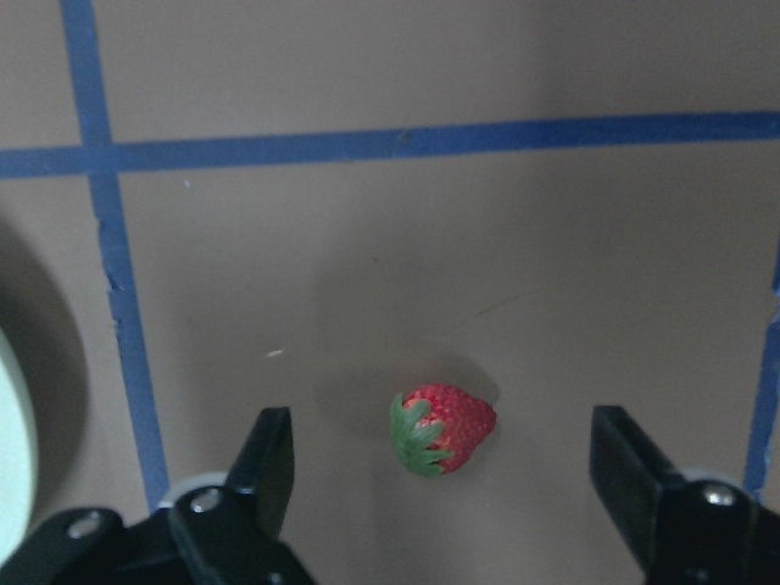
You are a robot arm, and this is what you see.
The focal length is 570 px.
Question: Swinging the camera to the right, is the plate located at (17,421) lost from view earlier or later than the middle of the current shot?
Answer: earlier

Question: Pushing the plate located at (17,421) from its right side in the image, would it travel toward the middle or the edge of the photo?
Answer: the edge

